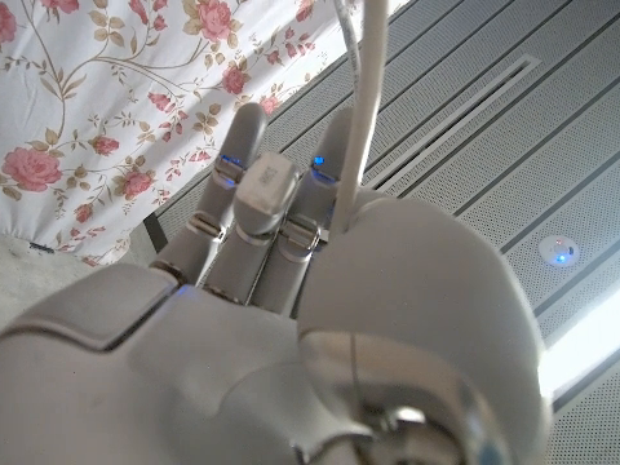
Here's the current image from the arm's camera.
Question: From where this photo was taken, how far away is the surface at column 146, row 171 (centimeters)? Just the number.
Answer: 57.1

Question: Give me the range from the camera to the surface at column 304, row 47. Answer in centimeters. Just the number.
Answer: 59.5

Question: distance camera the surface at column 9, row 185
Answer in centimeters. Just the number.
Answer: 44.2

Question: What's the camera's distance to the surface at column 429, row 119 (centimeters)? Just the number.
Answer: 142.3

Question: Could you estimate how far the surface at column 27, row 227 is from the camera (centimeters)? Just the number.
Answer: 50.4

Question: What's the spatial distance between the surface at column 146, row 171 and the surface at column 429, row 119 (centimeters)? Just the number.
Answer: 128.2

Question: What distance separates the surface at column 32, row 110 from the camera (centimeters)? Just the number.
Answer: 39.9

Question: Tell me the distance from the viewpoint to the surface at column 504, row 113. Answer in centimeters. Just the number.
Answer: 136.3

